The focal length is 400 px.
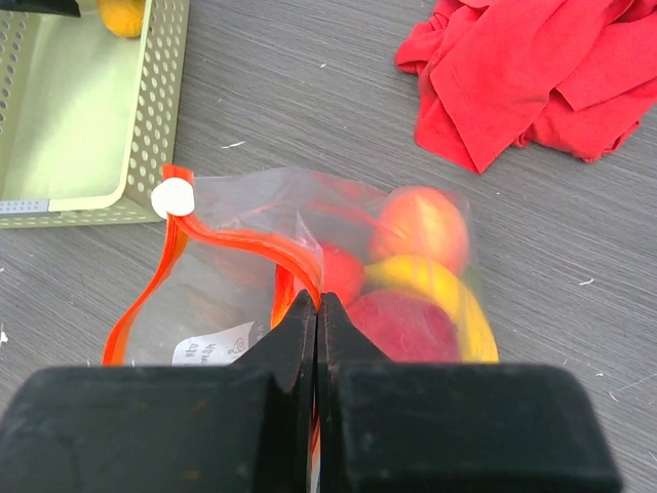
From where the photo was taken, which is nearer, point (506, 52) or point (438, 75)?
point (506, 52)

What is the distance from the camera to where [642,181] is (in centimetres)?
34.2

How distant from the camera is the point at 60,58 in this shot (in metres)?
0.461

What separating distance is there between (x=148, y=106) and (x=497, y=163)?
0.316 m

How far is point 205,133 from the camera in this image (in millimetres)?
413

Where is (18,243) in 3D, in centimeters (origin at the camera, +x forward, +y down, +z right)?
(41.3, -0.8, -31.5)

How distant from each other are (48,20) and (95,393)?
2.010 feet

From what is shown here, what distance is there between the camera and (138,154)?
0.336m

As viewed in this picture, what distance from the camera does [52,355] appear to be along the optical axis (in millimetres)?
378

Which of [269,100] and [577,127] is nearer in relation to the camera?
[577,127]

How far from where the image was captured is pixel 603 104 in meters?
0.307

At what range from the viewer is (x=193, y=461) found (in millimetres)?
30

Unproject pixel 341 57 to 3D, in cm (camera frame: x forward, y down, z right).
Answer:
(41.2, -19.9, 1.9)

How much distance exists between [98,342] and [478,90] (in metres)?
0.402

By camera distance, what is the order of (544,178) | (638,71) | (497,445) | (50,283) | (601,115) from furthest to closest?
(50,283), (544,178), (601,115), (638,71), (497,445)

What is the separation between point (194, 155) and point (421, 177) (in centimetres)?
22.6

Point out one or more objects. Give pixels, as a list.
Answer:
- white slider [172, 198]

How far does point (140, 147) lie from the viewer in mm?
340
